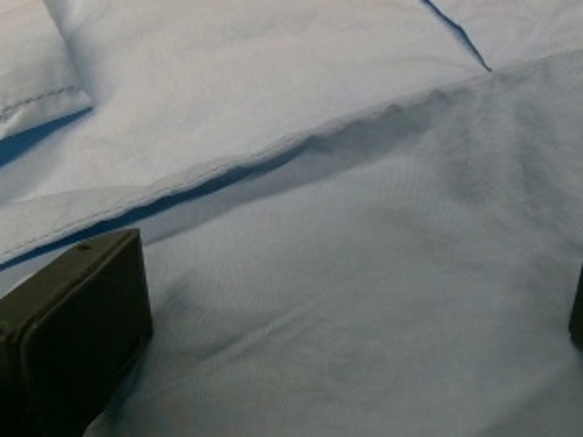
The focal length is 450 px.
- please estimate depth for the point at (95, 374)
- 8.4 cm
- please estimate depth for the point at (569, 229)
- 15.3 cm
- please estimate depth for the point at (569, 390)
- 10.8 cm
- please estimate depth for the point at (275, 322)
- 13.7 cm
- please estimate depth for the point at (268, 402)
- 10.9 cm
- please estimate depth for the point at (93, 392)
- 8.3 cm
